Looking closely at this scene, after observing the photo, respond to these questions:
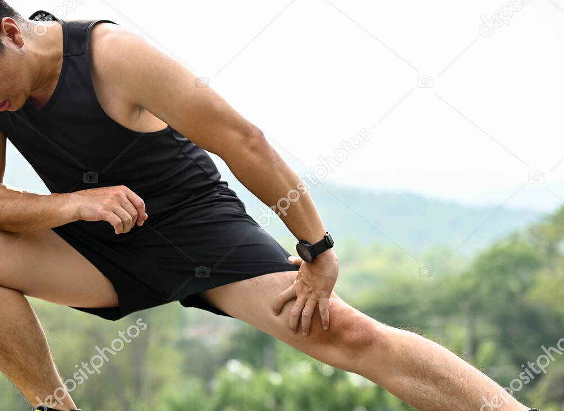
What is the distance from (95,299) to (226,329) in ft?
201

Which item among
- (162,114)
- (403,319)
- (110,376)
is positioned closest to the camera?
(162,114)

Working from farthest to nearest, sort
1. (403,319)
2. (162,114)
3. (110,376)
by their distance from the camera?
1. (403,319)
2. (110,376)
3. (162,114)

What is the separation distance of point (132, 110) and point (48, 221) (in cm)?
48

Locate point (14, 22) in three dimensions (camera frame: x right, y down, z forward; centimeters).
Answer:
(-90, -61, 275)

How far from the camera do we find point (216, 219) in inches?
116

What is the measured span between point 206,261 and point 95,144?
564 mm

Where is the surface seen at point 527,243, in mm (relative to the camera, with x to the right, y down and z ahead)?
(16946, 2652, 56104)

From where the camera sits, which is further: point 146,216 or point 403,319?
point 403,319

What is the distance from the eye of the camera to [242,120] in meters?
2.68

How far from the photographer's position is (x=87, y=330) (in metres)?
41.3

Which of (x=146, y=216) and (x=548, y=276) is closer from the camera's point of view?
(x=146, y=216)

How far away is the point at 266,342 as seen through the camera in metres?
55.9

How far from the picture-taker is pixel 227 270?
2.85 meters

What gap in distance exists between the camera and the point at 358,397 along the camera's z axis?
27835mm

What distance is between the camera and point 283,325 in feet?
9.15

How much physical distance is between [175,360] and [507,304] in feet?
75.1

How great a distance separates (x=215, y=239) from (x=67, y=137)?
634 mm

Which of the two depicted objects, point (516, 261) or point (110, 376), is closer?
point (110, 376)

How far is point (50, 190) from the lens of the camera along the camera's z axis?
125 inches

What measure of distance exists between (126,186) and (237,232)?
0.43m

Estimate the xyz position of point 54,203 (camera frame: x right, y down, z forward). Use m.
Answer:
(-0.78, -0.01, 2.78)

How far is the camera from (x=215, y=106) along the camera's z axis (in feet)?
8.72
